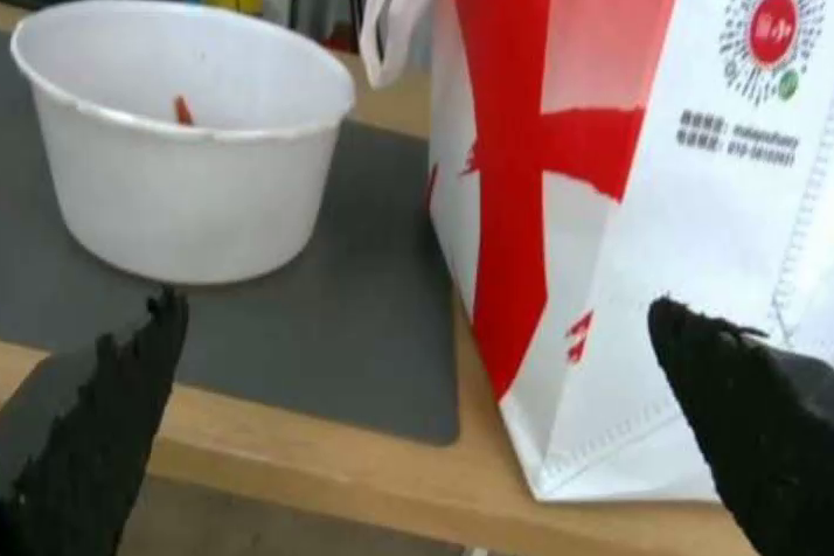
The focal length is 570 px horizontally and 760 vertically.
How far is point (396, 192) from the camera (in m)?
0.542
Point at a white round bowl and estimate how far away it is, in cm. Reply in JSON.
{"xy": [182, 139], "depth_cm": 31.3}
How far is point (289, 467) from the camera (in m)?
0.301
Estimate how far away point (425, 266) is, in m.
0.461
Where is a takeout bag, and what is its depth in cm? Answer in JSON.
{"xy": [679, 150], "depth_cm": 24.3}
